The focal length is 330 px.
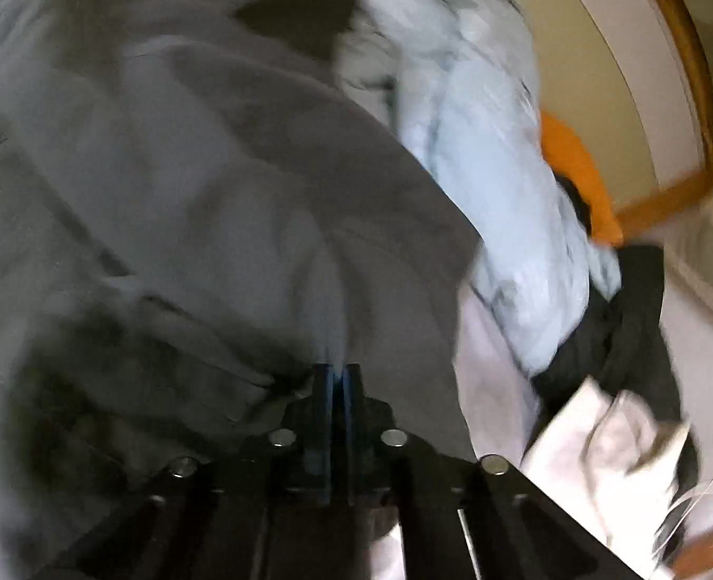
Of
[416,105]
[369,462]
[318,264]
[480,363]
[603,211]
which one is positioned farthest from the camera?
[603,211]

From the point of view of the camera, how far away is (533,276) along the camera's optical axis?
11.20 inches

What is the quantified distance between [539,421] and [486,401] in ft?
0.624

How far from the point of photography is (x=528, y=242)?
0.930 ft

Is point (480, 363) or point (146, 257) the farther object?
point (480, 363)

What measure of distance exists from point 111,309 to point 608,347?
50.7 cm

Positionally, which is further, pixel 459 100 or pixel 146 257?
pixel 459 100

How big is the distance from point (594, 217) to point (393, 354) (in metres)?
0.715

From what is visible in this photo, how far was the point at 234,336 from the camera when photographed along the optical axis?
0.104m

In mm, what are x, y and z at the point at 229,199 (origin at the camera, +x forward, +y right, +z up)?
(110, -46, 34)

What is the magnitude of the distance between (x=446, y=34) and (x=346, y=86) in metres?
0.166

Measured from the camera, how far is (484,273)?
299 millimetres

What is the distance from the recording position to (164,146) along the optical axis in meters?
0.096

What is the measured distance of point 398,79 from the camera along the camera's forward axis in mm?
291

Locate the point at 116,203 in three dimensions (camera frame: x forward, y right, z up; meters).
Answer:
(0.085, -0.080, 0.030)

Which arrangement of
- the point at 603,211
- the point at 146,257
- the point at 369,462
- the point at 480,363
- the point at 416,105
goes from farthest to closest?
1. the point at 603,211
2. the point at 416,105
3. the point at 480,363
4. the point at 146,257
5. the point at 369,462

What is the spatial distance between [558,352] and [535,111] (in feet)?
1.037

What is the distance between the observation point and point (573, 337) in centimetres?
33.1

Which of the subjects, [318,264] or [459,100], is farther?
[459,100]

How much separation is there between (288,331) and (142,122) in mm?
99

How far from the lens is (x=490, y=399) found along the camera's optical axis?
25.4 cm

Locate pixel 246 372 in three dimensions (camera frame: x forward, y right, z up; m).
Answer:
(0.107, -0.039, -0.029)

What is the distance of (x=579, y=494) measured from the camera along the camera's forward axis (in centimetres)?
22.7
